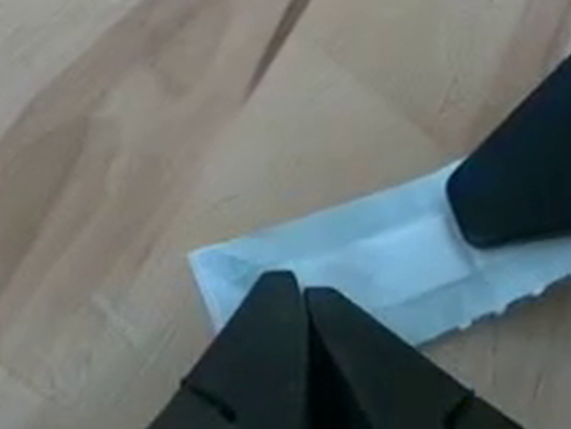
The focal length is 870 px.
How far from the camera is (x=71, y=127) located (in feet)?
0.340

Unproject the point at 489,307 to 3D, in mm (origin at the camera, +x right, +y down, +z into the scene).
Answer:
(28, 13, 125)

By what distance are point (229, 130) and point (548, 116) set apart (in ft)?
0.137

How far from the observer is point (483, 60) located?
0.140 metres

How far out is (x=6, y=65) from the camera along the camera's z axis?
102 mm

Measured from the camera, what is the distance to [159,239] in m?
0.105

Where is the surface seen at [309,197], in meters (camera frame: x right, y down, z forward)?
(0.003, -0.002, 0.118)

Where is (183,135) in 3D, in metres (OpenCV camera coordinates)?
(-0.013, -0.010, 0.111)

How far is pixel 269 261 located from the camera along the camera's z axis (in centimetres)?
11.2

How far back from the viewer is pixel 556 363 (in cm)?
13.0

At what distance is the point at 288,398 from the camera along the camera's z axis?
76mm

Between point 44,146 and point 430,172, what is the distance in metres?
0.057

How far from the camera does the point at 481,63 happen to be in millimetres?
140

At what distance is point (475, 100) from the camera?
137 mm

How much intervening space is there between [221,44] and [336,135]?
0.021m

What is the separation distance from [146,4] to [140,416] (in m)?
0.053

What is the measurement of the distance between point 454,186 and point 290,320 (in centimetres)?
4.0

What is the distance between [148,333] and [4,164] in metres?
0.026
